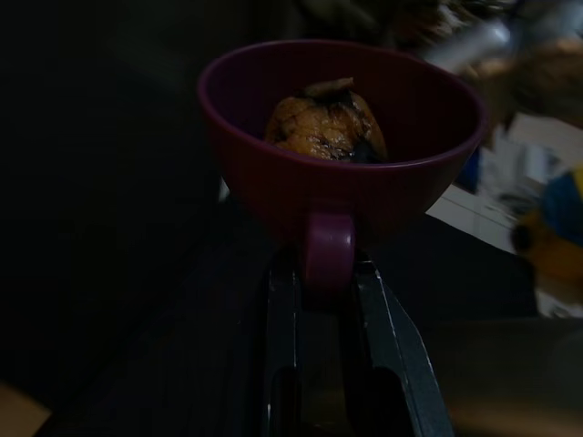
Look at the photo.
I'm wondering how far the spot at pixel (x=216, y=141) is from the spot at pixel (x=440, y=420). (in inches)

About 3.4 in.

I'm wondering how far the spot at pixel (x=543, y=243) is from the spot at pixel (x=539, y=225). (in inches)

About 1.8 in.

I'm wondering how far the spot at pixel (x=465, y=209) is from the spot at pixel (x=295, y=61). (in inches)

About 38.5 in.

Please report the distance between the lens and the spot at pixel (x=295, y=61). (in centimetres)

The spot at pixel (x=295, y=61) sits about 16.0 cm away.

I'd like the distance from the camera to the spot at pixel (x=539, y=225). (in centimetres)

The depth is 92.4 cm.

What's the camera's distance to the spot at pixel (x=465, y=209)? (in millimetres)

It's 1019 mm away.

